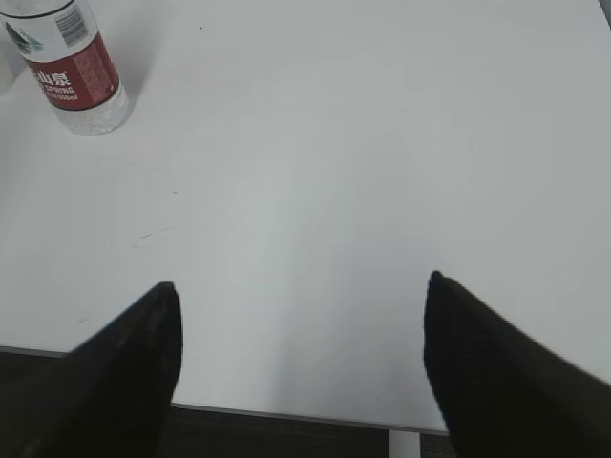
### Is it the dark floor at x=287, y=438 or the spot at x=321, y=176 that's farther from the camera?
My answer is the spot at x=321, y=176.

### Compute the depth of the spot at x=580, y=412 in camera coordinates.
About 6.5cm.

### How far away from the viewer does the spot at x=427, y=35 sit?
Roughly 45.8cm from the viewpoint.

